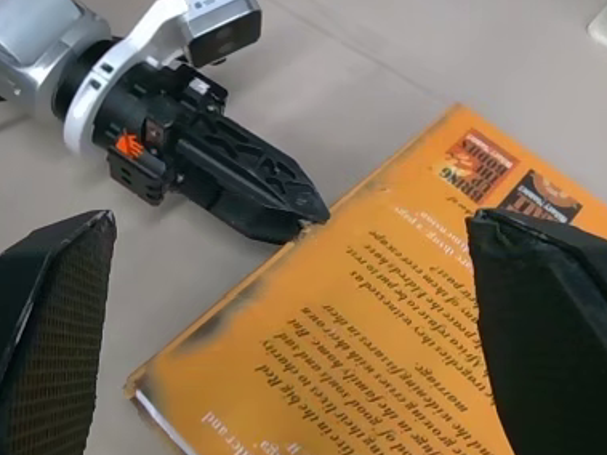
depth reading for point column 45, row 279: 73 millimetres
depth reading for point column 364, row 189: 331 millimetres
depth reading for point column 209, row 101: 305 millimetres
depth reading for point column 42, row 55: 296 millimetres
